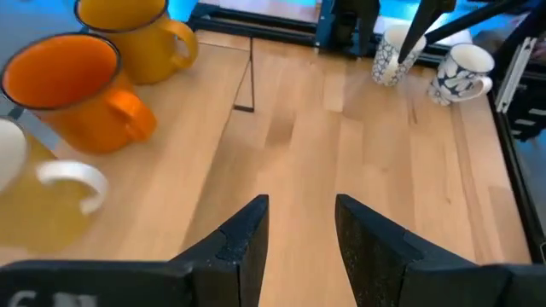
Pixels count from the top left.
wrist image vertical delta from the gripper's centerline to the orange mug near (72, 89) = Up by 2.0 cm
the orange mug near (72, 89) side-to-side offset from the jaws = Left by 25.2 cm
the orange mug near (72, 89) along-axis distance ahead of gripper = 23.5 cm
